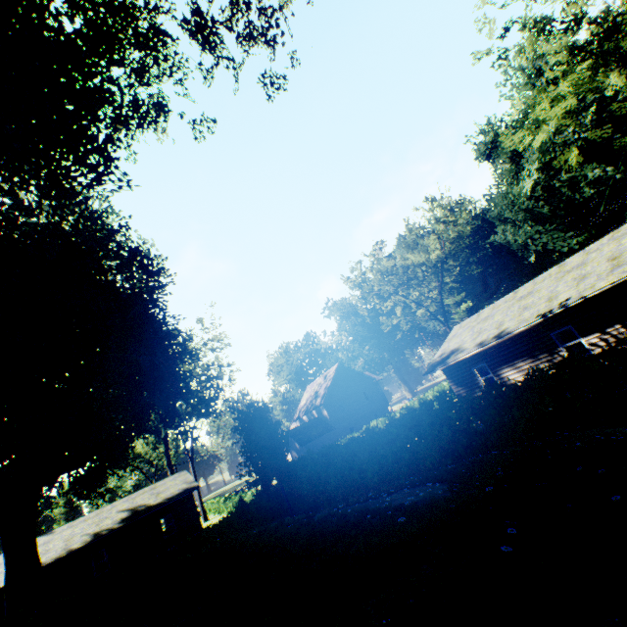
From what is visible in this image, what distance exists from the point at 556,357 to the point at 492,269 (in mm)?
65465

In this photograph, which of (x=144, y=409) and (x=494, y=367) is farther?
(x=144, y=409)

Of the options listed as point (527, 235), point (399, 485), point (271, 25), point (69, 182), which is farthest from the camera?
point (527, 235)

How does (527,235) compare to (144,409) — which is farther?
(527,235)

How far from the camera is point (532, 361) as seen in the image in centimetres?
1700

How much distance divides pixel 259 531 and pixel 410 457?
32.5ft

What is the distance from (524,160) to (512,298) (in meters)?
37.6

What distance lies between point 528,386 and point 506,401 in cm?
85

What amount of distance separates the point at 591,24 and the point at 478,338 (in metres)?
21.2

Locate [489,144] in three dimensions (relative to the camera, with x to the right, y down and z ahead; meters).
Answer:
(30.73, -29.53, 54.78)

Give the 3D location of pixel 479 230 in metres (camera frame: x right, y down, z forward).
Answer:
(32.94, -16.42, 62.19)

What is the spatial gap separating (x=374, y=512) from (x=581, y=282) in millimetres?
17132

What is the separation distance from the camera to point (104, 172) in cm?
1405

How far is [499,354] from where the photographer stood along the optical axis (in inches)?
722

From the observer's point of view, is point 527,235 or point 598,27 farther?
point 527,235

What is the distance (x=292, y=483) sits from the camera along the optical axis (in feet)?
72.4

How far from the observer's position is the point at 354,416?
4456cm

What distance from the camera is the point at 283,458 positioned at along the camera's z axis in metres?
21.3

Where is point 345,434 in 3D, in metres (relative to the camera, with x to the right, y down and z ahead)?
(4.33, 16.45, 42.62)

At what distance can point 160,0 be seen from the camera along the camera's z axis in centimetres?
917

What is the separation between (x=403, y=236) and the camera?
74062 millimetres

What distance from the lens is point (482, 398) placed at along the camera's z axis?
32.3 ft

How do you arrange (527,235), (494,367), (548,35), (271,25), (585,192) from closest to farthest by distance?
(271,25) < (494,367) < (548,35) < (585,192) < (527,235)
